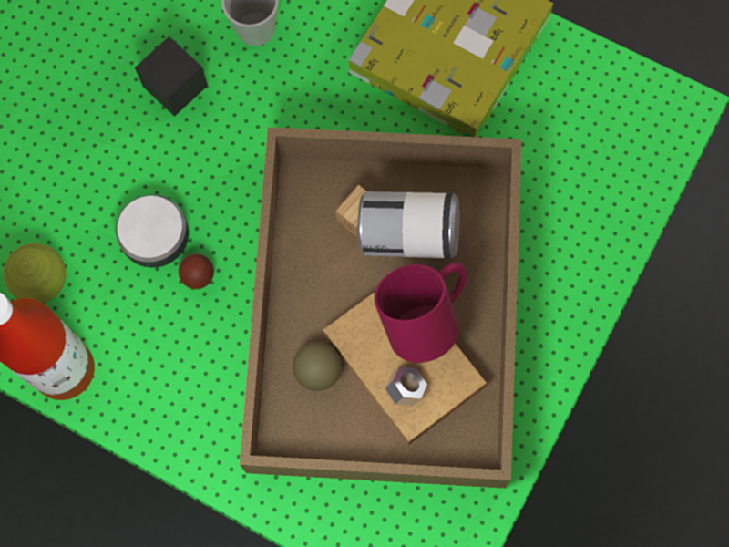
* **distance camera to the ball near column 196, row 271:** 1.63 m
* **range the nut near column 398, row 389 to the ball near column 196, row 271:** 0.28 m
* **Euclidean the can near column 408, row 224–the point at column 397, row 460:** 0.28 m
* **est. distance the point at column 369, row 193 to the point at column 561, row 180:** 0.26 m
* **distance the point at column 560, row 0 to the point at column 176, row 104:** 0.98 m
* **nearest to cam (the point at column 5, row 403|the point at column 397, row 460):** The point at column 397, row 460
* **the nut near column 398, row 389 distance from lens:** 1.56 m
